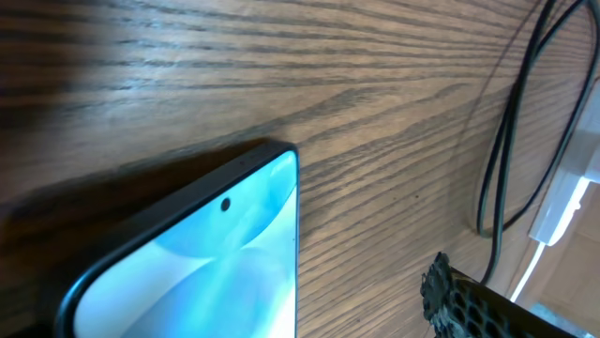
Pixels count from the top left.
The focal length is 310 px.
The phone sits 1.3 inches from the gripper's fingertips.
